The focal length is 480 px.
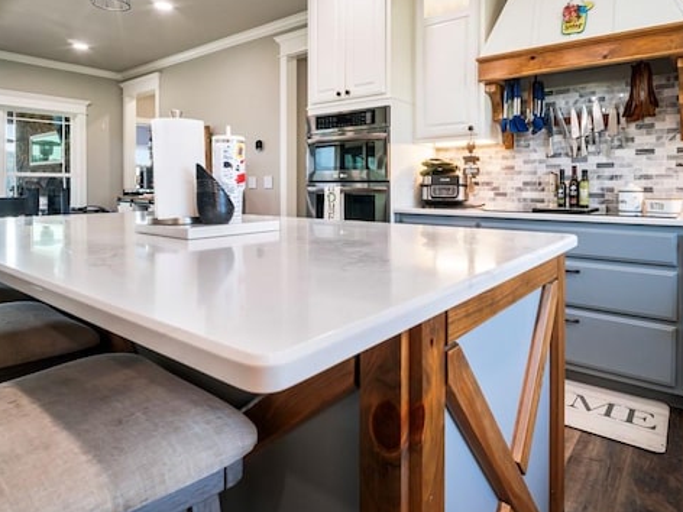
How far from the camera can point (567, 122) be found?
300cm

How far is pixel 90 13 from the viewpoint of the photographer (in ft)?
14.0

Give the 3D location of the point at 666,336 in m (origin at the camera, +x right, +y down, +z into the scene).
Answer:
(1.58, 0.39, 2.34)

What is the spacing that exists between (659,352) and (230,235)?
2212 mm

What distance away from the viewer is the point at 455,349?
2.28 ft

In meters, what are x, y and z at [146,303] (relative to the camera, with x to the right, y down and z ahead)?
(-0.21, 0.05, 0.52)

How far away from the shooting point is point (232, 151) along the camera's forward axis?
128 cm

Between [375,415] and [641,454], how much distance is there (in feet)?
6.19

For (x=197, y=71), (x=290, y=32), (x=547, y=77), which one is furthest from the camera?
(x=197, y=71)

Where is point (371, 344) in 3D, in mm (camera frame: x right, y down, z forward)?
(28, 85, 459)

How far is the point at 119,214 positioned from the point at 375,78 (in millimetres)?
1876

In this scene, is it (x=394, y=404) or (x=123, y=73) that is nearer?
(x=394, y=404)

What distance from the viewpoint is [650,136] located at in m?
2.77

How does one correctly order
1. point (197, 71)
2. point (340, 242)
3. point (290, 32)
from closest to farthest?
1. point (340, 242)
2. point (290, 32)
3. point (197, 71)

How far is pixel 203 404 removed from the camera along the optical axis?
0.70 metres

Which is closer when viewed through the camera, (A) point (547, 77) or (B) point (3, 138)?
(A) point (547, 77)

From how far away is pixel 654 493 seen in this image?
171cm

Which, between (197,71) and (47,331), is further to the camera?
(197,71)

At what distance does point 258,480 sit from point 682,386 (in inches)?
90.2

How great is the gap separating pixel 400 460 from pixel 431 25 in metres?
3.24

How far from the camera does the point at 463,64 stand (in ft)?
10.3

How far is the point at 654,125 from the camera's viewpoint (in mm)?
2746

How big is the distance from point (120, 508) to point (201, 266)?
14.1 inches
